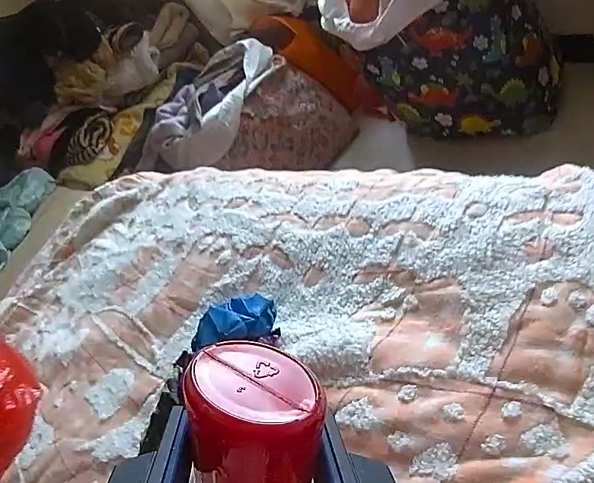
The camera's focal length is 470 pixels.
Quick one: depth of the blue crumpled scrap near (236,317)? 273 millimeters
Report the point-to-point distance between the quilt near (444,340) and the red plastic cup near (250,461). 175 millimeters
From this vantage point, how far off is the quilt near (444,340)? 240 millimeters
Tell me how far into the scene the red plastic cup near (250,461) sits, measured from the camera. 91 millimeters
